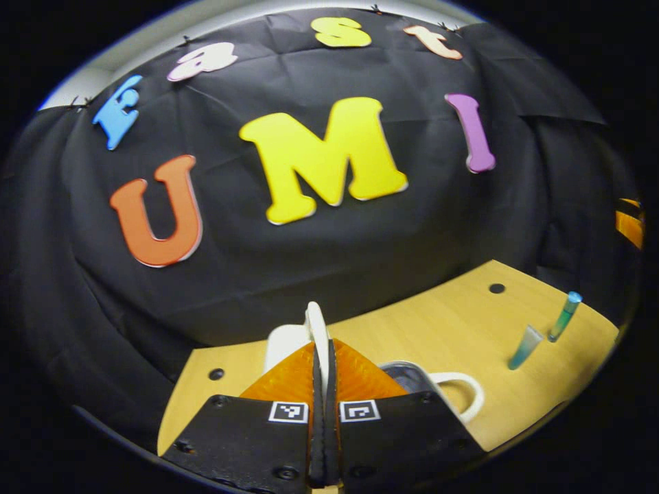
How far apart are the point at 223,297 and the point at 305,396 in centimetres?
51.1

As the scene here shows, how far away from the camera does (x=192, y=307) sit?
490mm

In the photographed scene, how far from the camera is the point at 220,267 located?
481 mm

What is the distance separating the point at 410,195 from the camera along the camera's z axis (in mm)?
498

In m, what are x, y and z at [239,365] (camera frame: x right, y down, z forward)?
(-0.237, 0.354, 0.458)

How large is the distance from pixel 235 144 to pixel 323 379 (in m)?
0.514

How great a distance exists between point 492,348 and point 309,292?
0.474 m

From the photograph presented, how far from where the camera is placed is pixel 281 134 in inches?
16.50

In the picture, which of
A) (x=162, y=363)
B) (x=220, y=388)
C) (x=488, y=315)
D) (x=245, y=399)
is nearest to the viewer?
(x=245, y=399)

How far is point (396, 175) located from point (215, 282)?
537 mm

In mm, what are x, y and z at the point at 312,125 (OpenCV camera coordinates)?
(-37, -313, 422)

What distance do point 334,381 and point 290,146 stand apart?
484 mm

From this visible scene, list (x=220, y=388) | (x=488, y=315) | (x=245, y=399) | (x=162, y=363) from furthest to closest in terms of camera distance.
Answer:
(x=162, y=363) → (x=488, y=315) → (x=220, y=388) → (x=245, y=399)

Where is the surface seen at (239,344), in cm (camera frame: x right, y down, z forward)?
(-26.7, 32.9, 54.5)

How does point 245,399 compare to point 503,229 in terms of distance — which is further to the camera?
point 503,229

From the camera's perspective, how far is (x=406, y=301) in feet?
1.944

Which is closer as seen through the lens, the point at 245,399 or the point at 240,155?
the point at 245,399

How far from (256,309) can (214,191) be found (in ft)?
1.153

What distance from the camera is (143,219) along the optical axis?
41.4cm

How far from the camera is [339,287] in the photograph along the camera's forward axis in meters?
0.539

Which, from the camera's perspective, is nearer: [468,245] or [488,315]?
[488,315]

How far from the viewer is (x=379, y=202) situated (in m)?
0.492

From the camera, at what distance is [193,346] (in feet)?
1.731
